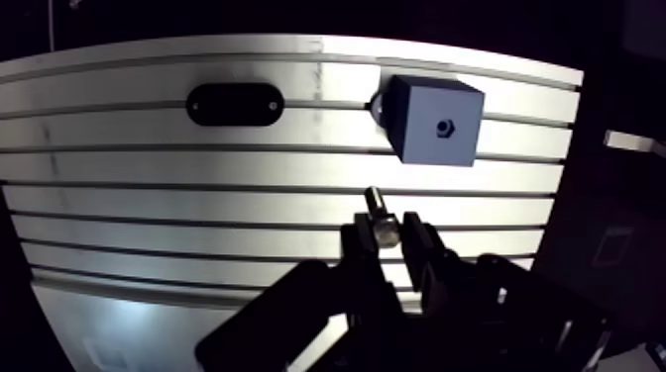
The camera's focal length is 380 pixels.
<question>Checking: how far is the blue block at (437, 124) from my camera right now?
Options: 0.088 m | 0.333 m | 0.045 m | 0.171 m</question>
<answer>0.333 m</answer>
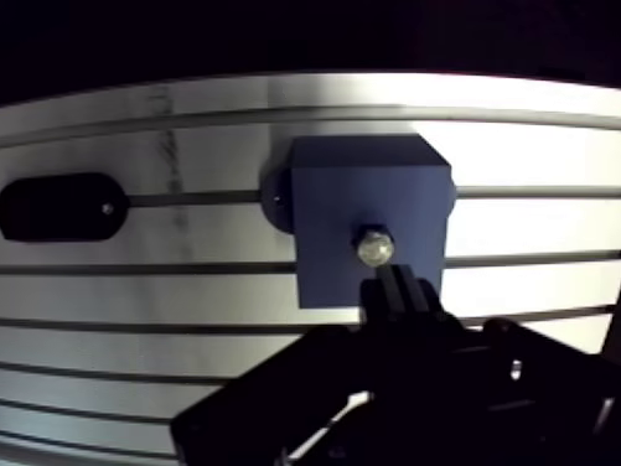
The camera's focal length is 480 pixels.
<question>Checking: how far is the square blue plastic block at (339, 186) from my camera right now?
Options: 0.024 m | 0.050 m | 0.217 m | 0.104 m</question>
<answer>0.217 m</answer>
